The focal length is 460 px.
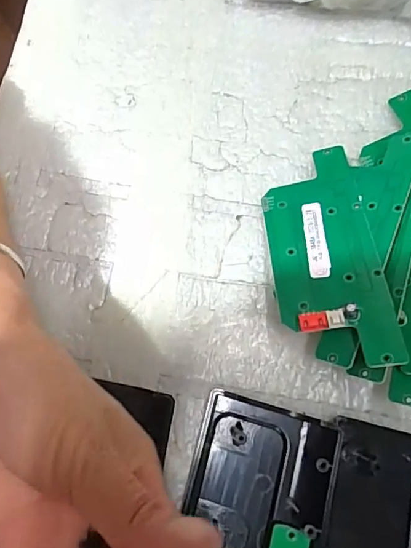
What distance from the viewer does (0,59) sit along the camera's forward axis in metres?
0.946

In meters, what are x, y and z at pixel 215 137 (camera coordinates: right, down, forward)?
(0.005, -0.090, 0.297)

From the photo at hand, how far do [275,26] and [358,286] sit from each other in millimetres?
198

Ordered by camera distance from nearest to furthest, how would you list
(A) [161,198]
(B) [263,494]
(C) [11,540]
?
1. (C) [11,540]
2. (B) [263,494]
3. (A) [161,198]

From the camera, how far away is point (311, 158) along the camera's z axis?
0.296m

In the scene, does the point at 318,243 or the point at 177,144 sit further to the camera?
the point at 177,144

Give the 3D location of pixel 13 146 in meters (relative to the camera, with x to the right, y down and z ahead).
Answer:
(-0.127, -0.085, 0.286)

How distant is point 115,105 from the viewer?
0.974 ft

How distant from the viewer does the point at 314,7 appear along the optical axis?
1.030ft

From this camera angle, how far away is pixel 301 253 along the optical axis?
0.870 feet

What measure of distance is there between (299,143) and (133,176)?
4.29 inches

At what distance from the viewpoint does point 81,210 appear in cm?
28.1

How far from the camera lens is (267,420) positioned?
0.260 m

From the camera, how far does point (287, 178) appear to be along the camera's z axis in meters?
0.292

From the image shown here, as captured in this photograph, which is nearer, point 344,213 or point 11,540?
point 11,540

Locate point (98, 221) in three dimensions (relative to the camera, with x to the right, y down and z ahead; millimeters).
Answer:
(-68, -34, 281)

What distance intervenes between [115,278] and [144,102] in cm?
12.2

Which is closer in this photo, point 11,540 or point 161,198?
point 11,540

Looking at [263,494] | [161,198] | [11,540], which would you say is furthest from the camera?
[161,198]

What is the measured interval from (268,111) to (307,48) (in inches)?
2.25

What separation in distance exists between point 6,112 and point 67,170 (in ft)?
0.208

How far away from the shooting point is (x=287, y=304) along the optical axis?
0.252 meters

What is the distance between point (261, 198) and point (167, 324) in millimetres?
97
